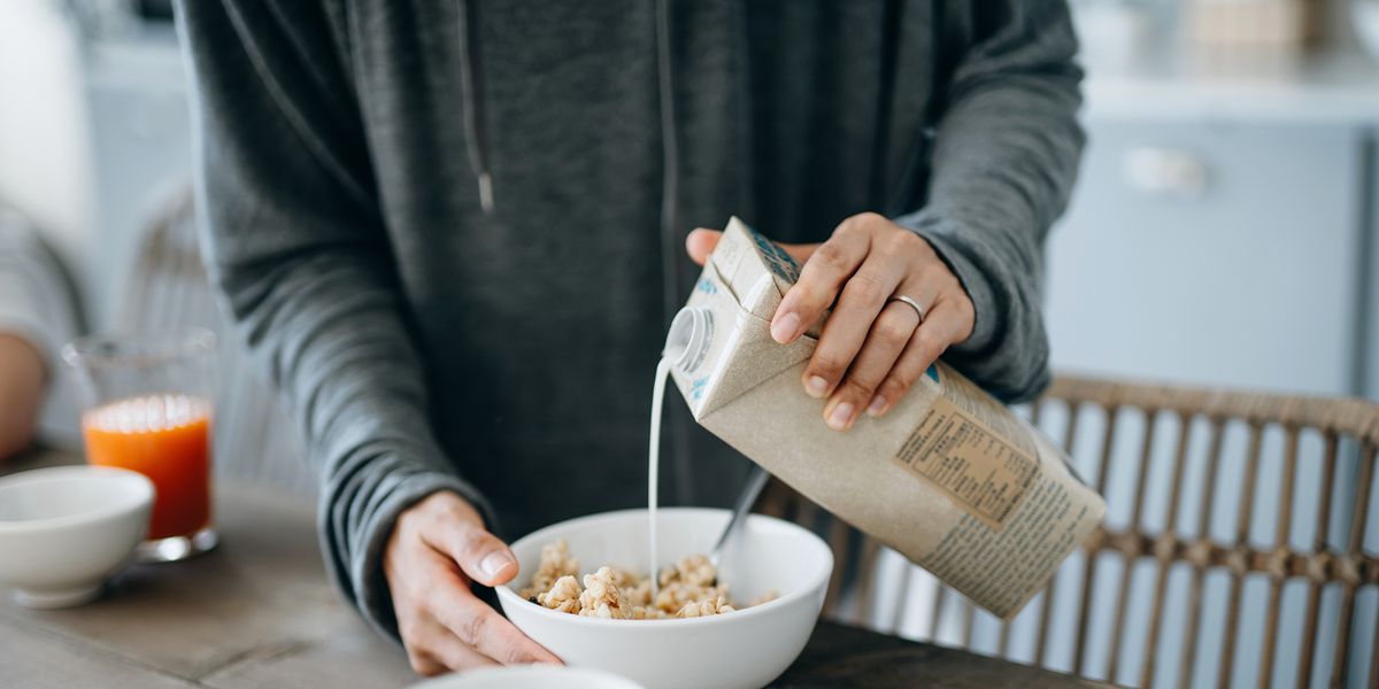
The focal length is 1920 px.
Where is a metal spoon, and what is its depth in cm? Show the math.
Position in the image: (740, 511)
Edges: (711, 564), (764, 469)
Span in the image = √((764 − 711)² + (564 − 469)²) = 109 px
Real span ≈ 5.1 cm
Depth = focal length × real span ÷ span in the image = 1920 × 5.1 ÷ 109 = 89.8 cm
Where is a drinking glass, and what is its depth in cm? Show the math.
Position in the image: (153, 425)
Edges: (129, 333), (189, 554)
Span in the image = √((189 − 129)² + (554 − 333)²) = 229 px
Real span ≈ 13.1 cm
Depth = focal length × real span ÷ span in the image = 1920 × 13.1 ÷ 229 = 109.8 cm
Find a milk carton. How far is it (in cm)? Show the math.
Position in the image: (884, 462)
Edges: (682, 312), (1062, 557)
Span in the image = √((1062 − 682)² + (557 − 312)²) = 452 px
Real span ≈ 19.4 cm
Depth = focal length × real span ÷ span in the image = 1920 × 19.4 ÷ 452 = 82.4 cm
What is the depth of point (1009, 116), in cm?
100.0
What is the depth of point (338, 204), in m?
1.112
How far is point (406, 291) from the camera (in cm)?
110.2
